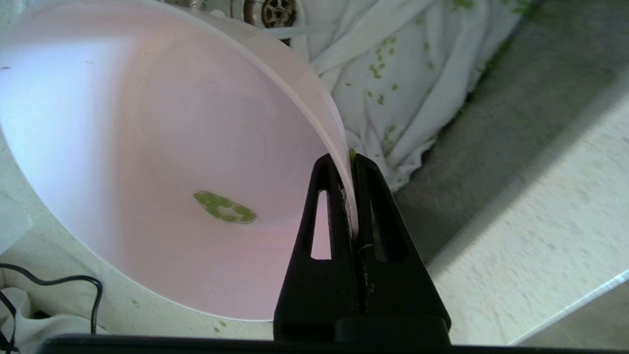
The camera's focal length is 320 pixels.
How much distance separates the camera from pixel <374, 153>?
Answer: 17.7 in
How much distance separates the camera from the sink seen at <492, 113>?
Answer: 15.3 in
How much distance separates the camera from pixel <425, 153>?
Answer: 17.4 in
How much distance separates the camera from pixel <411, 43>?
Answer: 15.5 in
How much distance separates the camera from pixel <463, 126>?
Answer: 16.1 in
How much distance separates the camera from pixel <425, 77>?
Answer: 15.8 in
